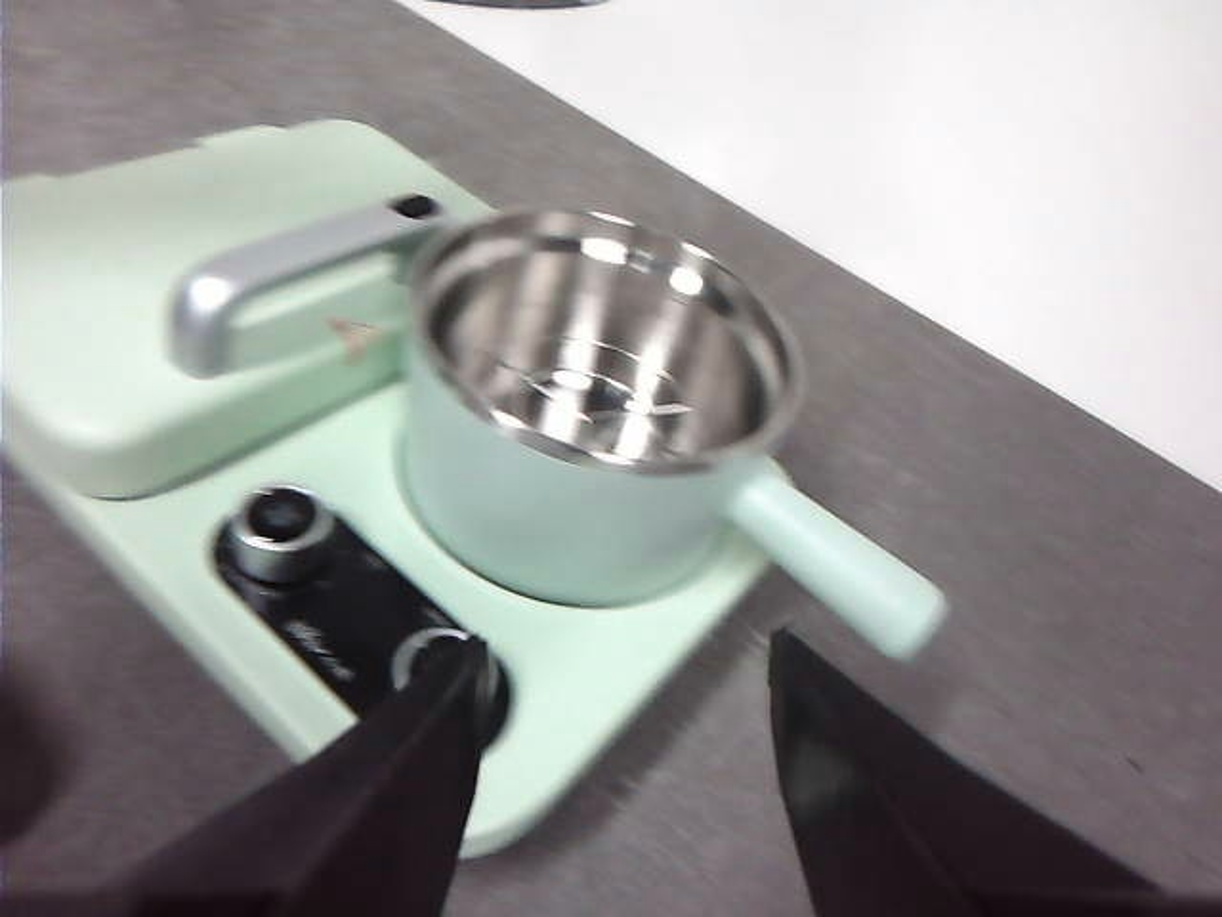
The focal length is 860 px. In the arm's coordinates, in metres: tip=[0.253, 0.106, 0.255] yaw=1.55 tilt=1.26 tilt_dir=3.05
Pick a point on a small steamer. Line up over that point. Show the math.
Small steamer: pixel (594, 430)
Spot straight below the gripper: below the image
Gap right in the image: about 0.015 m
Gap up in the image: about 0.225 m
Image right, in the arm's axes = (cos(yaw), sin(yaw)) = (cos(1.55), sin(1.55)) = (0.021, 1.000)
Image up, in the arm's axes = (-sin(yaw), cos(yaw)) = (-1.000, 0.021)
Move = gap right * image right + gap up * image up = 0.015 * (0.021, 1.000) + 0.225 * (-1.000, 0.021) = (-0.225, 0.020) m
Goal = tip + move = (0.253, 0.106) + (-0.225, 0.020) = (0.028, 0.126) m
Length of the move = sqrt((-0.225)^2 + 0.020^2) = 0.226 m
Lined up to begin with (within 0.02 m)? 0.226 >= 0.02, so no
